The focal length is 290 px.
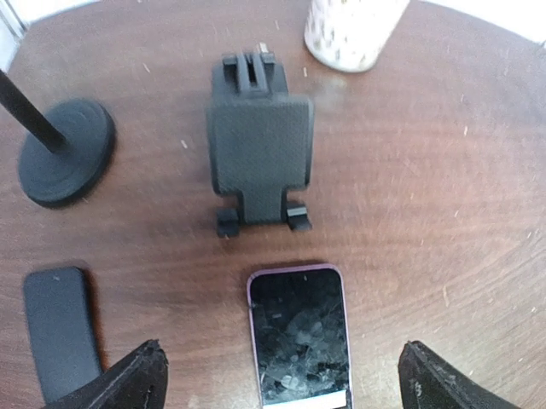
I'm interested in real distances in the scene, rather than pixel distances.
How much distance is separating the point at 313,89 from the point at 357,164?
89 millimetres

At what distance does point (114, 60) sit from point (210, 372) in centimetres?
32.7

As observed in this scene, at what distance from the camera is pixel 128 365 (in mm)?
71

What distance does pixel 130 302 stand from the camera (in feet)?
0.642

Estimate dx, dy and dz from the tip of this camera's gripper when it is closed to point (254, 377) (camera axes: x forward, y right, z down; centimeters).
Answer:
(9.9, -2.1, 7.1)

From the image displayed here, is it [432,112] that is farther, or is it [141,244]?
[432,112]

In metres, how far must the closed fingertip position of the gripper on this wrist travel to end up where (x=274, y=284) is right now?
0.112

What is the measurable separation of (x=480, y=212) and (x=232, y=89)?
0.929 ft

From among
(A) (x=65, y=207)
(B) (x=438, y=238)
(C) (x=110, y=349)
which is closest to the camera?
(C) (x=110, y=349)

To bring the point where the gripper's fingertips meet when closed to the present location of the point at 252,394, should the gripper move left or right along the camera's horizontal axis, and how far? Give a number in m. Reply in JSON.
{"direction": "left", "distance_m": 0.022}

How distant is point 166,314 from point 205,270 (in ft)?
0.152

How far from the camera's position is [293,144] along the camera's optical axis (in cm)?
18.6

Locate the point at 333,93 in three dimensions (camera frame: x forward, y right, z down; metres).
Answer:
(0.271, 0.054, -0.121)

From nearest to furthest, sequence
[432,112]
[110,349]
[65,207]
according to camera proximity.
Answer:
[110,349]
[65,207]
[432,112]

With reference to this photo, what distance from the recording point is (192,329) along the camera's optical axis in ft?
0.646

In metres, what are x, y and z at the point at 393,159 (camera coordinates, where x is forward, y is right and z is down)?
(0.257, 0.108, -0.051)

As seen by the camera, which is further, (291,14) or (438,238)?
(291,14)

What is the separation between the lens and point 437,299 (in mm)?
225

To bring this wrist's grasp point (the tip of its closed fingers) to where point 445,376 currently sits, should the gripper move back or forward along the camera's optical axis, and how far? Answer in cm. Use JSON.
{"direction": "back", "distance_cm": 2.9}

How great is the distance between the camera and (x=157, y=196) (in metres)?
0.221

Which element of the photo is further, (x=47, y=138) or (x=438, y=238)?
(x=438, y=238)

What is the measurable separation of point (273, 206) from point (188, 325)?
0.111 meters

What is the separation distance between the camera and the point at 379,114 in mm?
270

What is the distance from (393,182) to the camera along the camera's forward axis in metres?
0.250

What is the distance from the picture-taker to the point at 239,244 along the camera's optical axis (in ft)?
0.718

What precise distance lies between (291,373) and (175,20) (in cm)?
39.1

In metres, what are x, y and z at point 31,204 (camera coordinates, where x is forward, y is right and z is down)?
(0.203, -0.237, -0.009)
